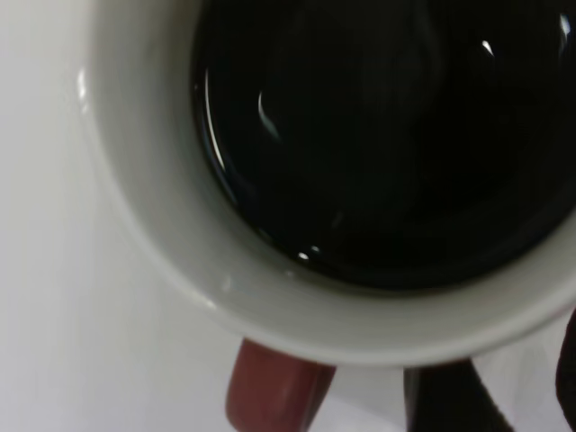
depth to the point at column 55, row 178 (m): 0.222
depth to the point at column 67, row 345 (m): 0.235
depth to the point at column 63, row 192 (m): 0.222
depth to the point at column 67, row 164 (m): 0.219
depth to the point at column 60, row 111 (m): 0.216
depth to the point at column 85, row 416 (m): 0.238
